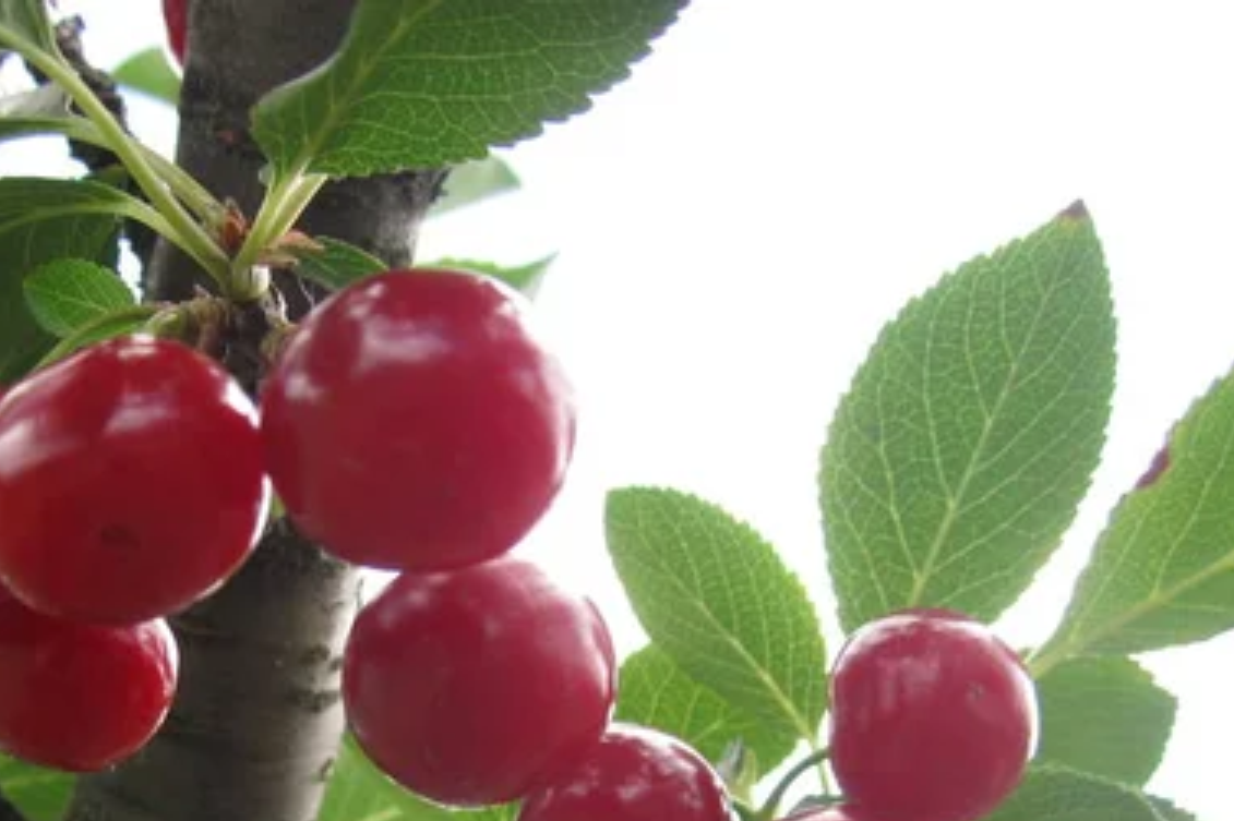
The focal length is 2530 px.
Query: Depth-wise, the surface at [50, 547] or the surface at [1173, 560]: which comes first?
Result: the surface at [50, 547]
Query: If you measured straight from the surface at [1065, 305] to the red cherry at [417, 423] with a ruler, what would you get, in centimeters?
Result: 7.1cm
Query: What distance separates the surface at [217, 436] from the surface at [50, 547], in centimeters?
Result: 1.4cm
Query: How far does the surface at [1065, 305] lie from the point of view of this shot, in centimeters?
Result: 21.0cm
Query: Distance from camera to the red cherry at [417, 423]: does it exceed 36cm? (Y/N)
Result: N
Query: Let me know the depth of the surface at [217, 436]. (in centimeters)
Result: 17.2cm
